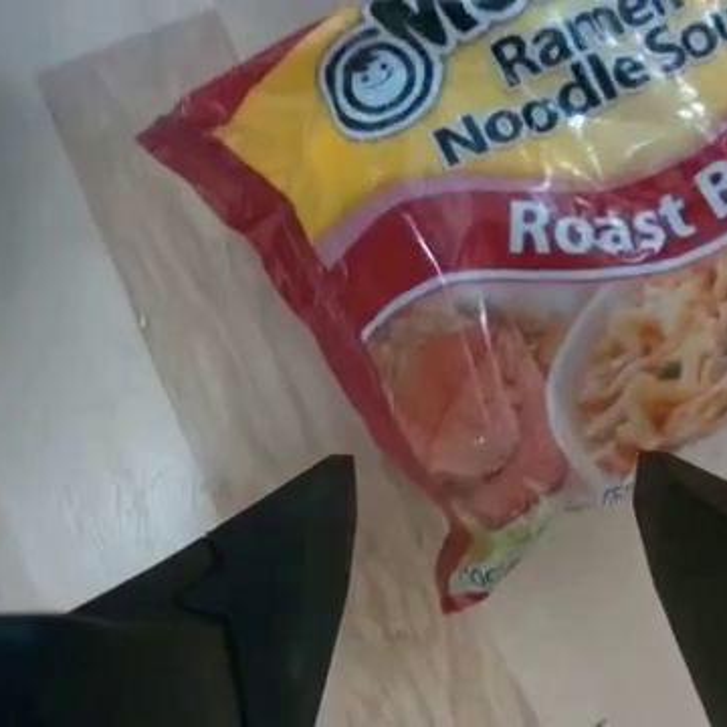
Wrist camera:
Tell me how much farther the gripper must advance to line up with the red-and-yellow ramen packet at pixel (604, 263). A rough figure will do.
1 cm
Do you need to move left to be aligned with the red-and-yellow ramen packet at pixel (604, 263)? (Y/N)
N
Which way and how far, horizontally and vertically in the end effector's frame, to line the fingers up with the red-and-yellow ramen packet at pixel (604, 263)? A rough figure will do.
right: 2 cm; up: 4 cm
